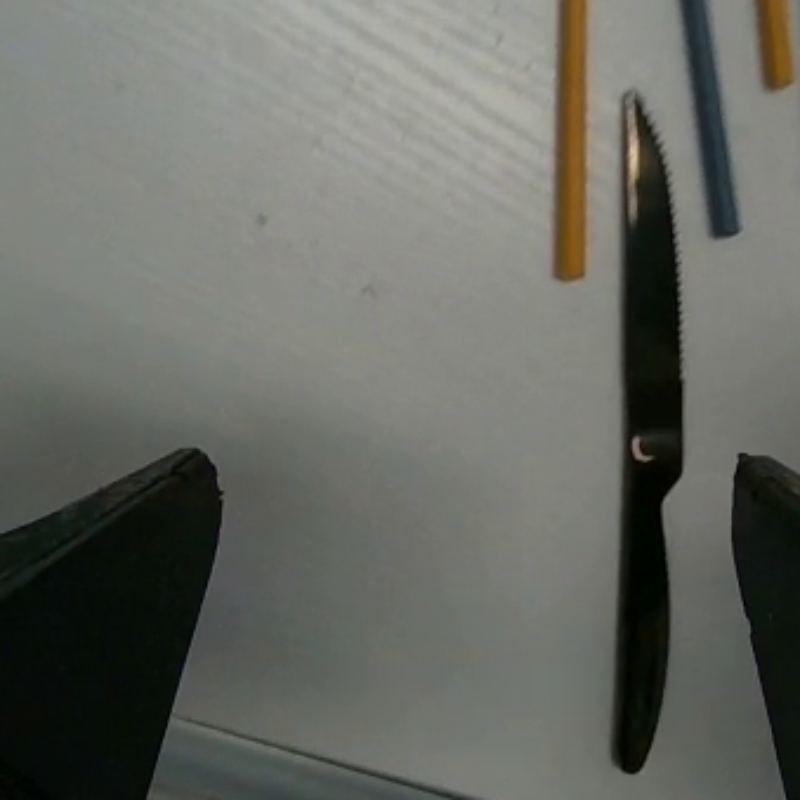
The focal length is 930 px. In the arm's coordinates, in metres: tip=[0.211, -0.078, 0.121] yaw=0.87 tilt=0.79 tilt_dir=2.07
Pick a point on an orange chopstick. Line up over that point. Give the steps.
Orange chopstick: pixel (775, 41)
Going straight down, the gripper lands at: (343, 364)
Error right in the image ≈ 0.130 m
Error up in the image ≈ 0.093 m
Image right, in the arm's axes = (cos(yaw), sin(yaw)) = (cos(0.87), sin(0.87)) = (0.645, 0.764)
Image up, in the arm's axes = (-sin(yaw), cos(yaw)) = (-0.764, 0.645)
Move = error right · image right + error up · image up = 0.130 · (0.645, 0.764) + 0.093 · (-0.764, 0.645) = (0.013, 0.159) m
New position = tip + move = (0.211, -0.078) + (0.013, 0.159) = (0.224, 0.081) m
Distance to move = √(0.013² + 0.159²) = 0.160 m
Lined up already (within 0.02 m)? 0.160 ≥ 0.02, so no
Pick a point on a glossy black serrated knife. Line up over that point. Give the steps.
Glossy black serrated knife: pixel (650, 303)
Going straight down, the gripper lands at: (343, 364)
Error right in the image ≈ 0.093 m
Error up in the image ≈ 0.014 m
Image right, in the arm's axes = (cos(yaw), sin(yaw)) = (cos(0.87), sin(0.87)) = (0.645, 0.764)
Image up, in the arm's axes = (-sin(yaw), cos(yaw)) = (-0.764, 0.645)
Move = error right · image right + error up · image up = 0.093 · (0.645, 0.764) + 0.014 · (-0.764, 0.645) = (0.049, 0.080) m
New position = tip + move = (0.211, -0.078) + (0.049, 0.080) = (0.260, 0.002) m
Distance to move = √(0.049² + 0.080²) = 0.094 m
Lined up already (within 0.02 m)? 0.094 ≥ 0.02, so no
